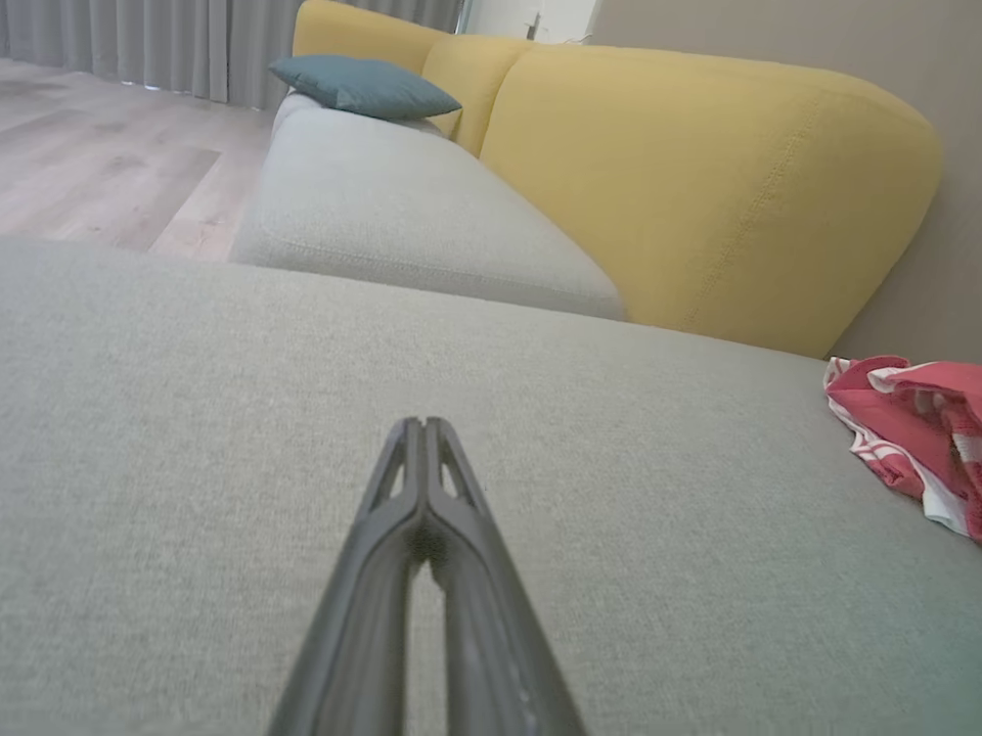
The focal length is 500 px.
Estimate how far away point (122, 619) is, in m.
0.17
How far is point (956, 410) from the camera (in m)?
0.34
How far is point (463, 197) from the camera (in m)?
0.83
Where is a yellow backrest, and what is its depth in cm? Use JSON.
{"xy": [730, 175], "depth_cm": 63.3}
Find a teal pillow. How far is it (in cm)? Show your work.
Location: (371, 88)
Edge pixels: (271, 71), (458, 102)
Apparent size = √((458 − 271)² + (102 − 71)²) = 190 px
Actual size ≈ 62.9 cm
Depth = focal length × actual size / apparent size = 500 × 62.9 / 190 = 165.5 cm
